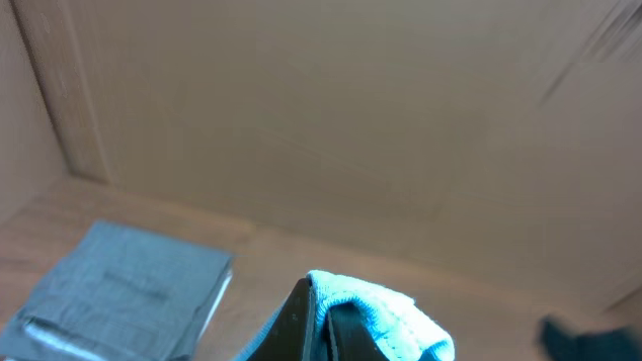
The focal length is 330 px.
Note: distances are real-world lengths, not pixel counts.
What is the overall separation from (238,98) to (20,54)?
412 mm

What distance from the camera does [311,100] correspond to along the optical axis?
643 millimetres

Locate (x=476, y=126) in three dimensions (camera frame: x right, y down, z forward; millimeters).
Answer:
(309, -107, 649)

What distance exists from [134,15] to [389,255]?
797mm

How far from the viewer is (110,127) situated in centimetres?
72.6

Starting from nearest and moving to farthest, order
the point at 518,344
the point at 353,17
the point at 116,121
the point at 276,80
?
the point at 353,17 → the point at 276,80 → the point at 116,121 → the point at 518,344

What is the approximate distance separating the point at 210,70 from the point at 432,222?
0.62m

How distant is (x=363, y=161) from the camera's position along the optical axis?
72.5 centimetres

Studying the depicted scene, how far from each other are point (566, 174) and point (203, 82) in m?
0.78

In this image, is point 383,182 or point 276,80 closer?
point 276,80

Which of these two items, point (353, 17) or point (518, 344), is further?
point (518, 344)

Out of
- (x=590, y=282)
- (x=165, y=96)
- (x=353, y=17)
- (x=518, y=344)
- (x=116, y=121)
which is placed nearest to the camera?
(x=353, y=17)

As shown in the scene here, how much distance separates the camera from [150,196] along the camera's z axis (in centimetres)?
85.0

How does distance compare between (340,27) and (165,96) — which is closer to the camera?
(340,27)

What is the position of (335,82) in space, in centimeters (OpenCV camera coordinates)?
(2.8, -18.3, 61.4)

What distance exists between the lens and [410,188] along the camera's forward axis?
2.501ft

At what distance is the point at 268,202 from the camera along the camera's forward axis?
829 millimetres

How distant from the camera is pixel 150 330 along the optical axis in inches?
21.25

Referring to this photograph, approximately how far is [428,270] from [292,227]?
0.40 metres

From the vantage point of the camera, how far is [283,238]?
2.838 ft

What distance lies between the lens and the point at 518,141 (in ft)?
2.17

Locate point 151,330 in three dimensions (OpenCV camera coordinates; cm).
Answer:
(-28.1, 24.8, 54.0)

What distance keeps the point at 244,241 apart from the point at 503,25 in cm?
69.9
